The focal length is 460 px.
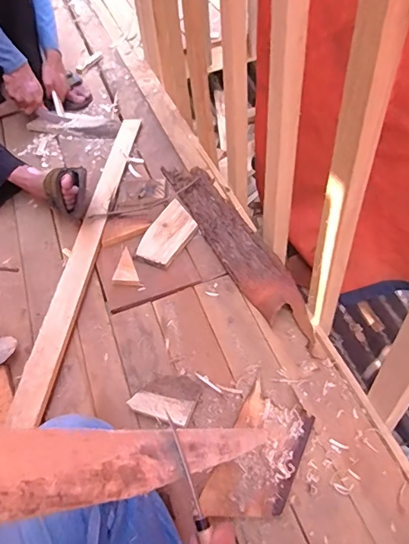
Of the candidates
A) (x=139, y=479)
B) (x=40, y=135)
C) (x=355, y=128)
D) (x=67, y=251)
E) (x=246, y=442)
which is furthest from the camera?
(x=40, y=135)

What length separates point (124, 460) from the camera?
0.408 metres

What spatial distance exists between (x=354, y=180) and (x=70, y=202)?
63.6 centimetres

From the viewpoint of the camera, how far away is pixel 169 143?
125.3 cm

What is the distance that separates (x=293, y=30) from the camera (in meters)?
0.639

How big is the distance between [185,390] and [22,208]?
2.124 ft

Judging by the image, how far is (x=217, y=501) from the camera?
2.192 ft

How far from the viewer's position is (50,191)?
1.018m

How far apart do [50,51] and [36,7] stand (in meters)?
0.121

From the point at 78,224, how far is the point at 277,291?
0.504 metres

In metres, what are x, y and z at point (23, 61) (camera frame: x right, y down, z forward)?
(-0.481, -0.561, 1.212)

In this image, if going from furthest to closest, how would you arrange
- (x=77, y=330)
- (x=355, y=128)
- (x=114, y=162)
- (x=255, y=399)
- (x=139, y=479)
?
1. (x=114, y=162)
2. (x=77, y=330)
3. (x=255, y=399)
4. (x=355, y=128)
5. (x=139, y=479)

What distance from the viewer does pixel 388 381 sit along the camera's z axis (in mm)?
661

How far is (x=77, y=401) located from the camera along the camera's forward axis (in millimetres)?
791

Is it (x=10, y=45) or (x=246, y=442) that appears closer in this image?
(x=246, y=442)

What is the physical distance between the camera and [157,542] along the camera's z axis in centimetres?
49.9

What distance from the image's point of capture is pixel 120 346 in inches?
33.69

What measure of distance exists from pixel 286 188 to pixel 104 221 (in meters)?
0.423

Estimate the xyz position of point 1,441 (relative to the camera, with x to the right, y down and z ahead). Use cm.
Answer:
(-14.0, 11.7, 31.4)

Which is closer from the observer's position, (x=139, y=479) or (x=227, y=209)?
(x=139, y=479)

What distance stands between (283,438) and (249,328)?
8.30 inches

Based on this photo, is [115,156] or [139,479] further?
[115,156]

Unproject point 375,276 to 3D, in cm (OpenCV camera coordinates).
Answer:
(53.9, 1.3, 143.4)
